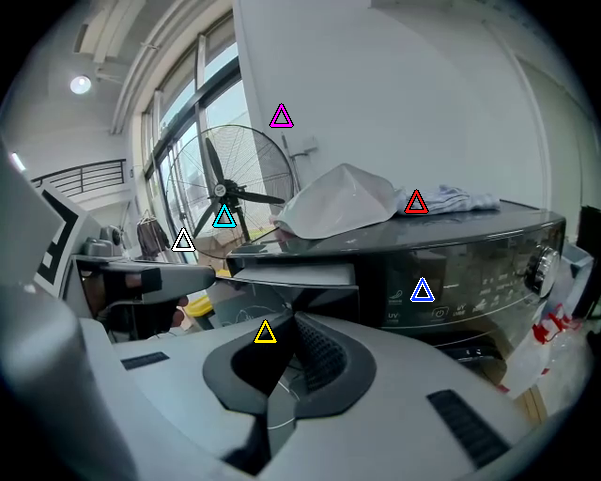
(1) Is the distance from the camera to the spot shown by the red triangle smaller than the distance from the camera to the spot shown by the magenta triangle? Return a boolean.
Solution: true
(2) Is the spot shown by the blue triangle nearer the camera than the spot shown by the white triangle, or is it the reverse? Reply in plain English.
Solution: Should be the spot shown by the blue triangle.
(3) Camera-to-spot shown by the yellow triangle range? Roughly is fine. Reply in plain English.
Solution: 8 centimeters or so.
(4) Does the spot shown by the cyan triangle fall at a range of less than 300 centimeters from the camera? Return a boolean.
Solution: true
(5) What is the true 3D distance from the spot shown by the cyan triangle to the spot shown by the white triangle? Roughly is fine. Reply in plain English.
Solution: It's about 131 centimeters.
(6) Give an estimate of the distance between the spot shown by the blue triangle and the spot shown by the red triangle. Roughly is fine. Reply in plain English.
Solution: It's about 15 centimeters.
